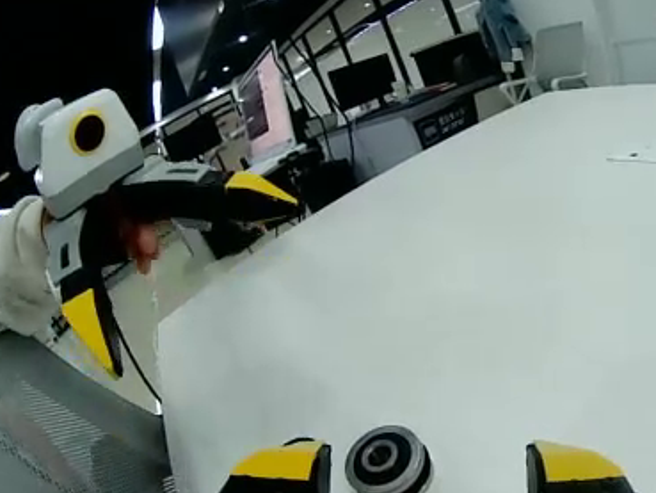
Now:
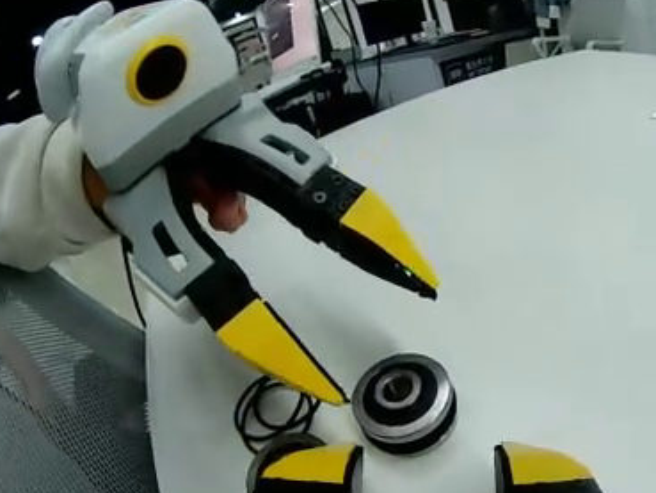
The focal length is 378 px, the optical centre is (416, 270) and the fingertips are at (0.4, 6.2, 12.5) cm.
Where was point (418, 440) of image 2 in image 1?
out of view
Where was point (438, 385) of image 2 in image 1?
[412, 449]
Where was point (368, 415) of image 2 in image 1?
[357, 477]
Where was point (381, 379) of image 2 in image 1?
[366, 449]
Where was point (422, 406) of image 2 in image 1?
[399, 467]
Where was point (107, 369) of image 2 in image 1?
[124, 450]
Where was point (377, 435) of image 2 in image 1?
[365, 492]
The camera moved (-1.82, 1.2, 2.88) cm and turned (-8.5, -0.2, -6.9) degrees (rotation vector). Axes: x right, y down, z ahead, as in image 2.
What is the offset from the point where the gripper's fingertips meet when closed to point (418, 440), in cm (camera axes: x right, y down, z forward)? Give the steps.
Match in image 1: out of view, so can't triangulate
Estimated depth ≈ 13.2 cm
Right of the camera ≈ 0.1 cm
Down from the camera ≈ 6.4 cm
Offset = (right, down, depth) - fingertips = (0.1, 6.4, 13.2) - (0.4, 6.2, 12.5) = (-0.3, 0.2, 0.7) cm
Between the fingers? maybe
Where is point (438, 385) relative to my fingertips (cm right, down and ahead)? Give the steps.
Match in image 1: (412, 449)
Lens distortion: too large to triangulate
Estimated depth ≈ 14.2 cm
Right of the camera ≈ 0.8 cm
Down from the camera ≈ 4.5 cm
Offset = (right, down, depth) - fingertips = (0.8, 4.5, 14.2) - (0.4, 6.2, 12.5) = (0.4, -1.7, 1.7) cm
Between the fingers? no
